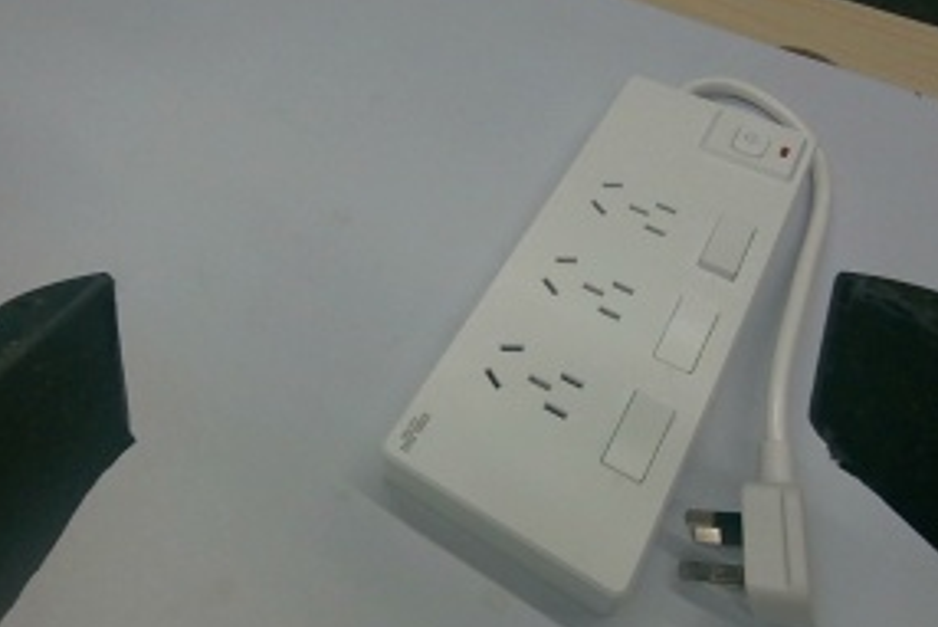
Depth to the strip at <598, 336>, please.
Around 9.9 inches.
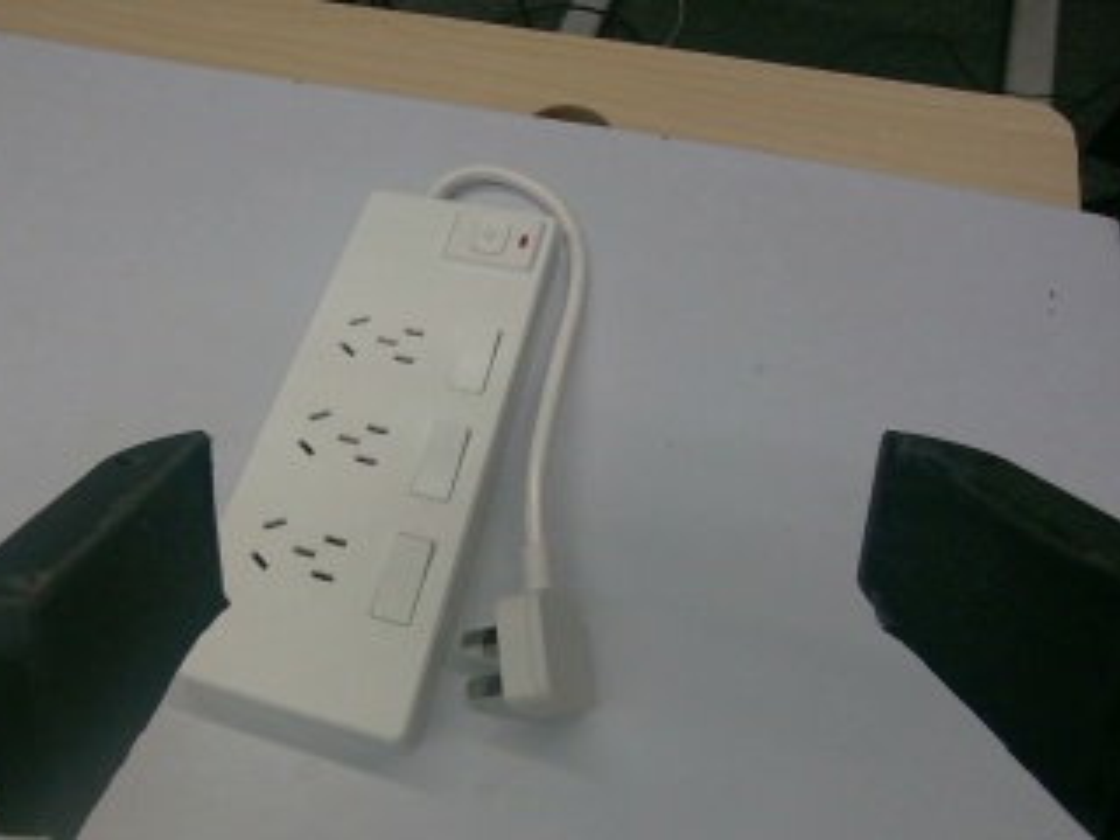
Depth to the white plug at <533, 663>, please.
Around 8.9 inches.
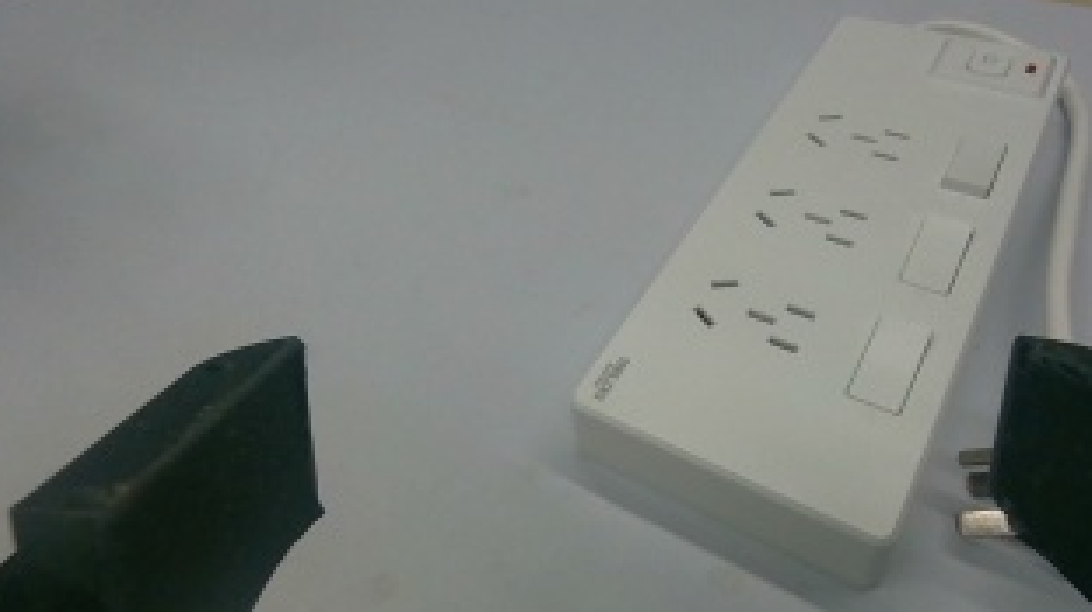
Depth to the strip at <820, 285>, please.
Around 8.5 inches.
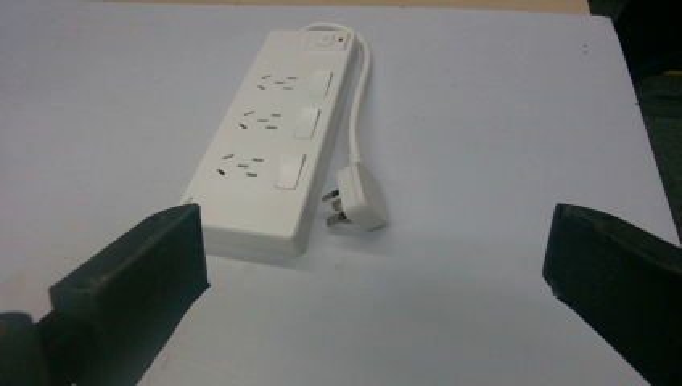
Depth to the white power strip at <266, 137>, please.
Around 10.0 inches.
